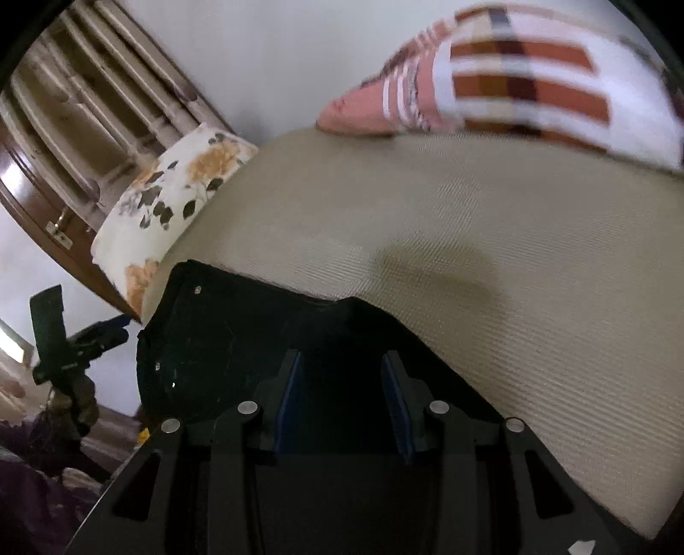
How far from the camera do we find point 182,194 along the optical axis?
59.6cm

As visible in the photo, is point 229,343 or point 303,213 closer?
point 229,343

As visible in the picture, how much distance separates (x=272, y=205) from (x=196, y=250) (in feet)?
0.635

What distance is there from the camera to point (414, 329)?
15.9cm

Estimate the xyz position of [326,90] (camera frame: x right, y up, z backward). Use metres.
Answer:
(-0.035, 0.507, -0.528)

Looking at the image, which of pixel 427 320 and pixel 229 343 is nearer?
pixel 427 320

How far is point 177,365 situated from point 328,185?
280 mm

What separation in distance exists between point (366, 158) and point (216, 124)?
925 mm

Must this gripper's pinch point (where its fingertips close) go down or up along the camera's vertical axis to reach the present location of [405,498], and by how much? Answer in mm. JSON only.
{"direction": "down", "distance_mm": 63}

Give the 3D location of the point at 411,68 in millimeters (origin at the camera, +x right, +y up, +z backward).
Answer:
(87, 275, -233)

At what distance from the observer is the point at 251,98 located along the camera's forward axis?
68.9cm

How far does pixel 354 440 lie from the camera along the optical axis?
4.90 inches

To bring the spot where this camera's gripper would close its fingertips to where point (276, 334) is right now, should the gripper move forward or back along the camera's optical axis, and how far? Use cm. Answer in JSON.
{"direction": "forward", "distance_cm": 6.4}

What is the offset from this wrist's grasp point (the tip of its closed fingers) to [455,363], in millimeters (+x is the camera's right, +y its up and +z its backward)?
(63, -4, -5)

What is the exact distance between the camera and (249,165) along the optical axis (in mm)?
594

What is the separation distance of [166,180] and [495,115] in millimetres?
805

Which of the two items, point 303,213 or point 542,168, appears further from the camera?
point 303,213

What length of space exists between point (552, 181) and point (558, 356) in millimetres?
152

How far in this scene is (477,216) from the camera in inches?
7.11

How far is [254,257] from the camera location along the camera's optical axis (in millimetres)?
308

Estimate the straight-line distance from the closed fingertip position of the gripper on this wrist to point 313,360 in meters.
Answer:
0.037

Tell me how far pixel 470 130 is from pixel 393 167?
0.335 ft

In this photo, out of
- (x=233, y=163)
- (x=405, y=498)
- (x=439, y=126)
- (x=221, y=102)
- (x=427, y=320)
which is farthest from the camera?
(x=221, y=102)

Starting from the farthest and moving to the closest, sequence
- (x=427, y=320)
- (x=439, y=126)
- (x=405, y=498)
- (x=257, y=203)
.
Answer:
1. (x=257, y=203)
2. (x=439, y=126)
3. (x=427, y=320)
4. (x=405, y=498)

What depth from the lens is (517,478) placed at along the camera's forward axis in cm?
4.3

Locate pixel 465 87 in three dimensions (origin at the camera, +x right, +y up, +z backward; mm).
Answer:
(125, 205, -185)

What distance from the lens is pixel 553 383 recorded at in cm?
9.8
